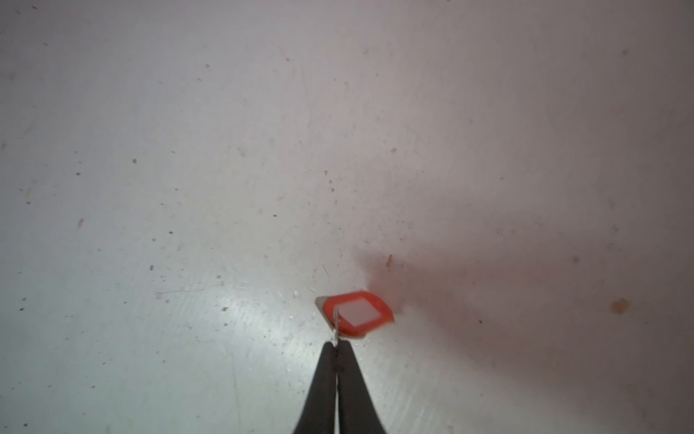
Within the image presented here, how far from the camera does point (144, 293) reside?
0.18 meters

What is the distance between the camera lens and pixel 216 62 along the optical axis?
0.591 ft

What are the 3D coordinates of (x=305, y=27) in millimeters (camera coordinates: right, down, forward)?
(-19, -121, 166)

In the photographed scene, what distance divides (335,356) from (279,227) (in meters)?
0.09

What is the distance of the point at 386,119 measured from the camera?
149 mm

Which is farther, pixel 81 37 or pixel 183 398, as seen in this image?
pixel 81 37

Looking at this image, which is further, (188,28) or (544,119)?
(188,28)

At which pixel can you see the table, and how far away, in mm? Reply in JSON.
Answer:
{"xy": [188, 188], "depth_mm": 177}

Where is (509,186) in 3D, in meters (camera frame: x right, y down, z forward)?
(0.096, -0.015, 0.132)

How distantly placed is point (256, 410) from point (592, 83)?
0.853 ft

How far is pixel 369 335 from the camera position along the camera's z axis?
0.14 meters

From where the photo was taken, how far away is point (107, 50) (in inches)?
8.08

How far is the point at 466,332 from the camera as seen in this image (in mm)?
131

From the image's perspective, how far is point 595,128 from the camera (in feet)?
0.41

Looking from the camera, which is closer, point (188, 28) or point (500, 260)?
point (500, 260)

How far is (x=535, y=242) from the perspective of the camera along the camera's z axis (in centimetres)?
12.8

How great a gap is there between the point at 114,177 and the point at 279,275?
159mm

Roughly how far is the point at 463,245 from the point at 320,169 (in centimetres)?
9.4

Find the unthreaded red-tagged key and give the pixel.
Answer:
[357,314]
